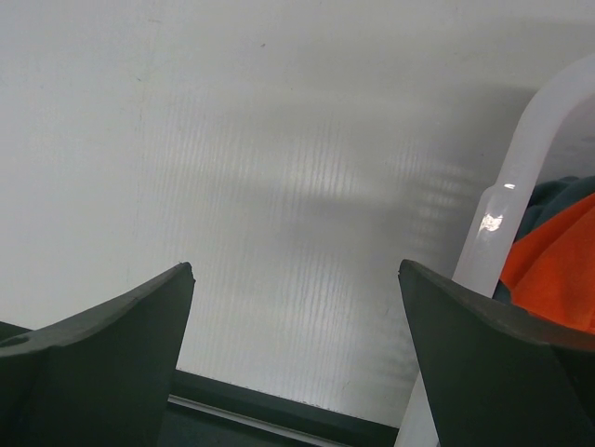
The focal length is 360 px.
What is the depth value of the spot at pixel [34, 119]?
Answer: 28.9 cm
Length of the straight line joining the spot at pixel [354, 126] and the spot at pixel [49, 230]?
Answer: 26.4 cm
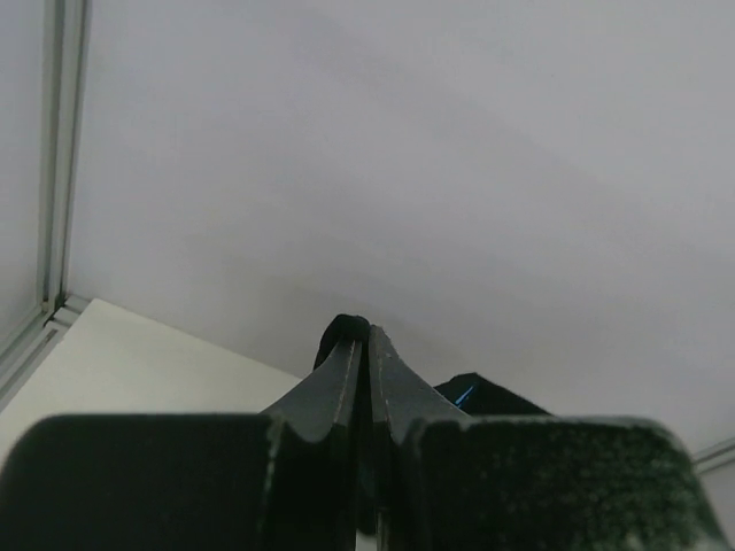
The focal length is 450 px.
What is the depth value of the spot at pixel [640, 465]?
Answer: 3.1 cm
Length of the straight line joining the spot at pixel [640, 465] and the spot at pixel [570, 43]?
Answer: 49.7 cm
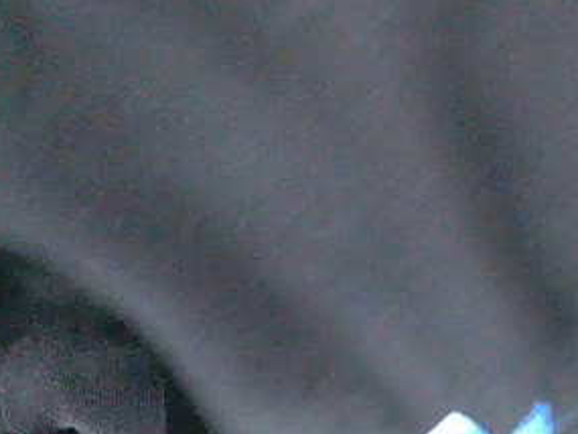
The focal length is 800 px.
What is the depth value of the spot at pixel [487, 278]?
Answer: 13.6 cm
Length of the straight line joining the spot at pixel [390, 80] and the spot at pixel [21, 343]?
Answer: 7.1 cm
